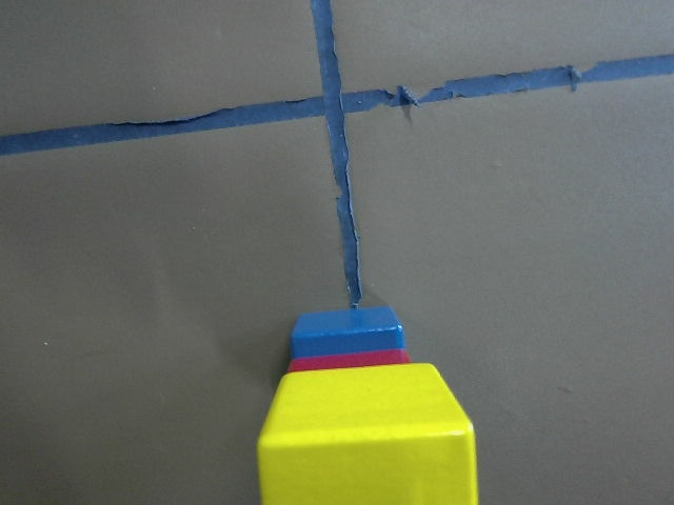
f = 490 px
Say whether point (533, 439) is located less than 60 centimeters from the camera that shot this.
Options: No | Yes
Yes
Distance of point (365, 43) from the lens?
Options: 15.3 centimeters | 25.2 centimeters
25.2 centimeters
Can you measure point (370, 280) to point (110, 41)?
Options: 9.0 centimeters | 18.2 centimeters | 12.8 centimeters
18.2 centimeters
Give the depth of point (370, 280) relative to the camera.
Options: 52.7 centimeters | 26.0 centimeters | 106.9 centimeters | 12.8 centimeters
26.0 centimeters
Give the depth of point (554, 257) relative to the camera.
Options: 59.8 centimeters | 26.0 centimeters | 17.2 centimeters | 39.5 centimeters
26.0 centimeters
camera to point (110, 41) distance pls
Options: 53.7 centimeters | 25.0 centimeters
25.0 centimeters
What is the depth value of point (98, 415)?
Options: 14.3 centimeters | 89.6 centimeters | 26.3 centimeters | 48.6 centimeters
26.3 centimeters
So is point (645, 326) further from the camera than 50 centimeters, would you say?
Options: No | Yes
No
